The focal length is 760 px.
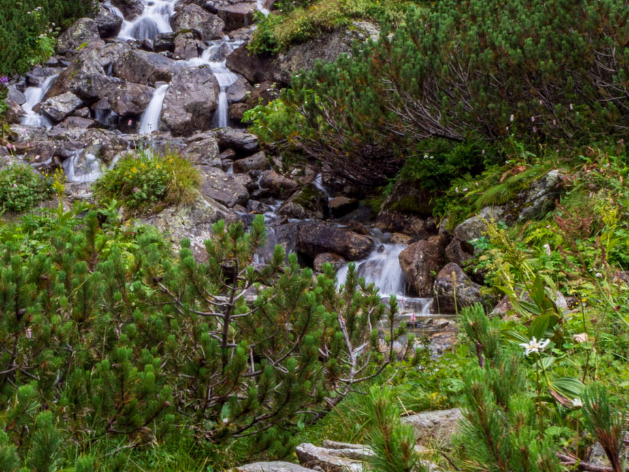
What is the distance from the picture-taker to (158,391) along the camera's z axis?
138 inches

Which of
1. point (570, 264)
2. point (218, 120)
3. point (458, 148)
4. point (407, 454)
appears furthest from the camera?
point (218, 120)

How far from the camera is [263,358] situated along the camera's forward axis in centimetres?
392

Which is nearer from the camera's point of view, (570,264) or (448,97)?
(570,264)

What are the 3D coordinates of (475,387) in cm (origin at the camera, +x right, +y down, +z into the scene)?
(32, 30, 152)

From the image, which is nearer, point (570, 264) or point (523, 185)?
point (570, 264)

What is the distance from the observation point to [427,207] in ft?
28.3

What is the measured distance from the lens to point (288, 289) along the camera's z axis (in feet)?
13.0

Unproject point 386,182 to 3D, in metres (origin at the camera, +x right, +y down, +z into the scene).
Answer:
(0.92, -0.67, 9.46)

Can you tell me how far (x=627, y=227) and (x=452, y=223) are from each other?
234cm

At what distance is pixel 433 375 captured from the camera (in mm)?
4516

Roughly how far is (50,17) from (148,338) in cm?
1272

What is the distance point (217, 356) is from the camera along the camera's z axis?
3.74 metres

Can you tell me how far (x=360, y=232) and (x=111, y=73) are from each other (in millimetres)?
6981

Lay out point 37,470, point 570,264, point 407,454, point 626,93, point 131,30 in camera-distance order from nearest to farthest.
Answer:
point 407,454, point 37,470, point 570,264, point 626,93, point 131,30

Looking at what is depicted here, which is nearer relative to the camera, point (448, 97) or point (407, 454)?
point (407, 454)

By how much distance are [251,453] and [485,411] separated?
8.08 feet

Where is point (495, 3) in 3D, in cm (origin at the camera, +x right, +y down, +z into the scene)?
(214, -275, 873)

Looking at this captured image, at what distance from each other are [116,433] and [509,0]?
22.5 feet

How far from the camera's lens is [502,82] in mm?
7264

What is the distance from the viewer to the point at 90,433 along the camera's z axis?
11.1ft

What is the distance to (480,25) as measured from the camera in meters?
8.24

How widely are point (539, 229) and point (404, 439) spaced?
483 cm
